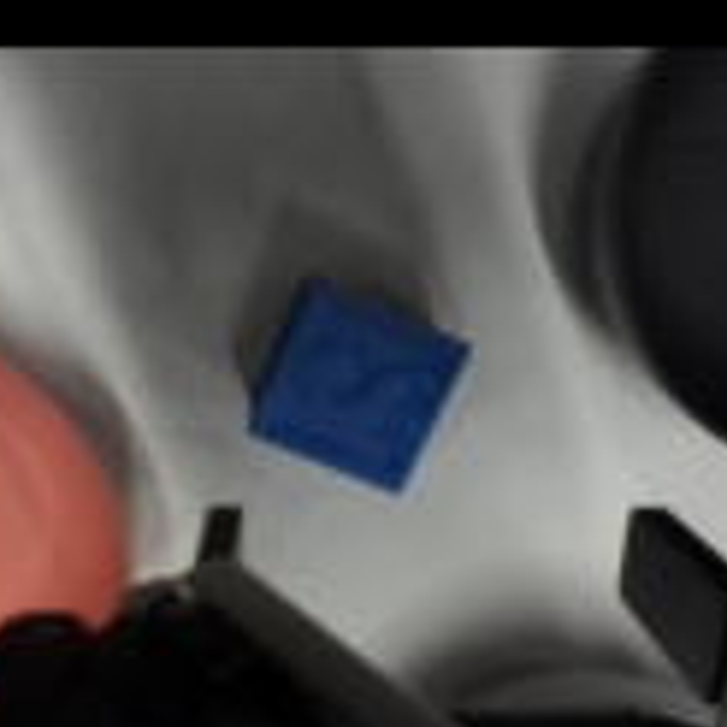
i need the depth for the white table @ x=487, y=558
Answer in cm. Answer: 29.1
What distance separates the blue cube @ x=357, y=387 from the camera? Answer in cm. Answer: 22.9
How far into the scene is point x=38, y=298, counting from the camera? Answer in cm. Answer: 25.6
In the actual world, point x=617, y=534 is how far from point x=38, y=298? Answer in cm. Answer: 24.5
